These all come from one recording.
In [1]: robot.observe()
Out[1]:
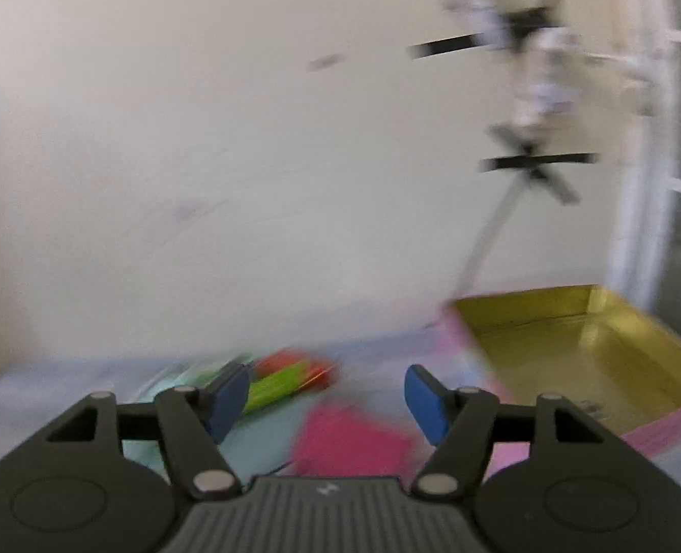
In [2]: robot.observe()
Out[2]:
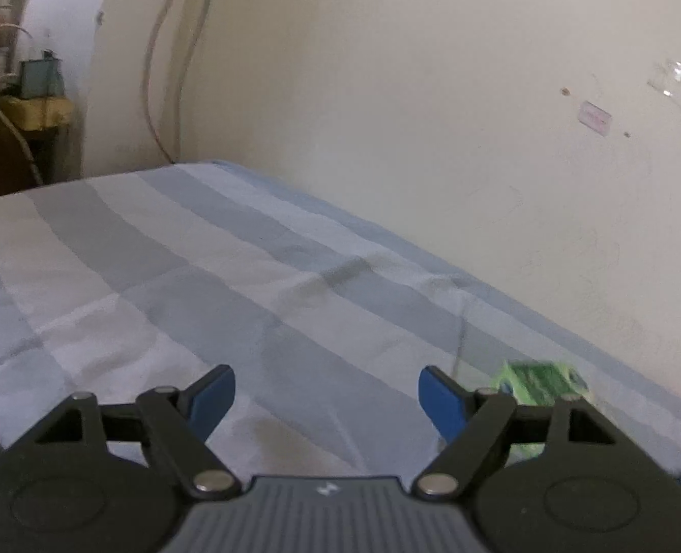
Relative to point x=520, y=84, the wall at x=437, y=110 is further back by 48 mm.
